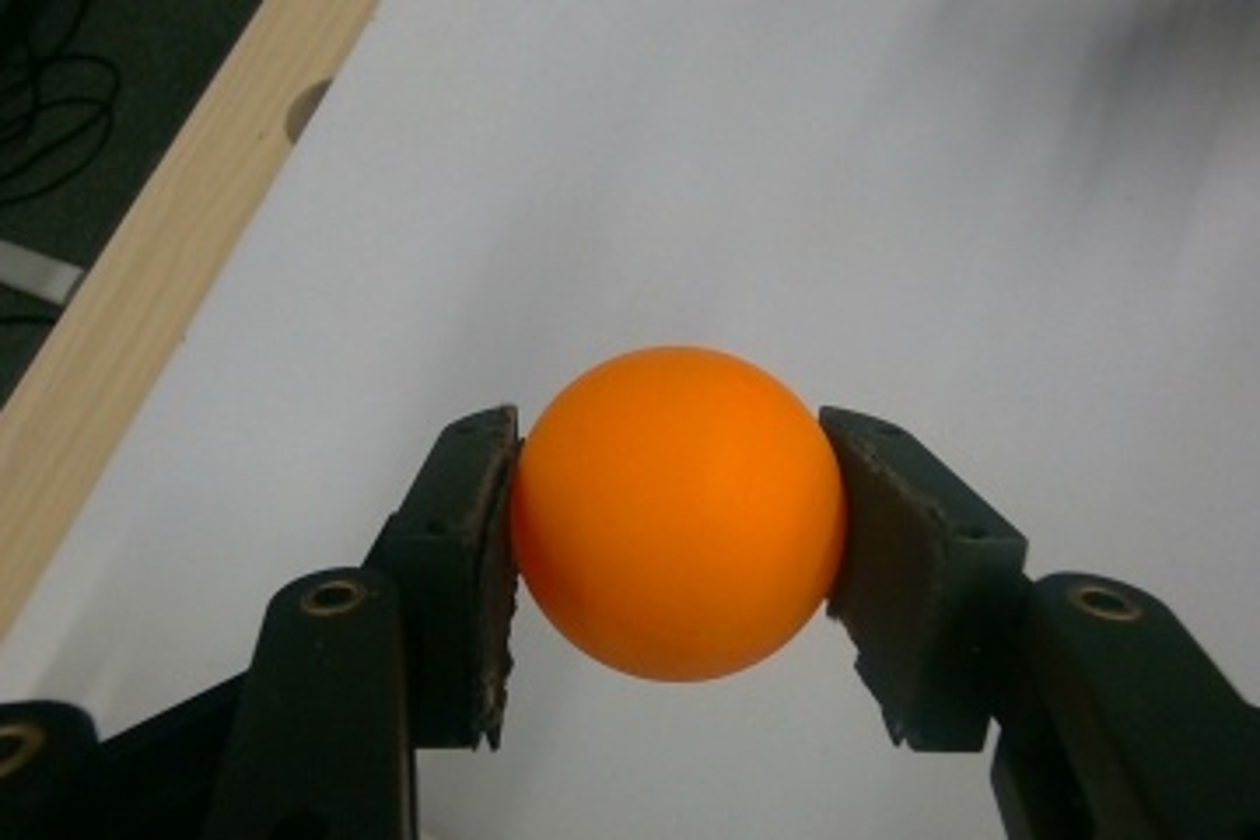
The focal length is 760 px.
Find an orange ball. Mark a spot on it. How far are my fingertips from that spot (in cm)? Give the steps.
Where the fingertips would meet: at (667, 470), depth ≈ 11.4 cm
Orange ball: at (677, 498), depth ≈ 7.3 cm
Forward = object depth - fingertip depth = 7.3 - 11.4 = -4.1 cm
Right of the fingertips ≈ -0.2 cm
Down from the fingertips ≈ 0.0 cm
Distance = √(forward² + right² + down²) = √((-4.1)² + (-0.2)² + 0.0²) = 4.1 cm
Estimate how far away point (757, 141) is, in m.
0.354
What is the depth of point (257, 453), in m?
0.352
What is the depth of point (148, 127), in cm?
136.1
